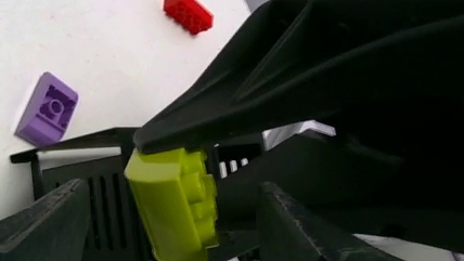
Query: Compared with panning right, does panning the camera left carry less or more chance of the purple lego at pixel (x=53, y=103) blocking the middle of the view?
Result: More
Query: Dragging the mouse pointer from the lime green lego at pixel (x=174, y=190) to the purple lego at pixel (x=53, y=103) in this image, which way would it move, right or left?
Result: Left
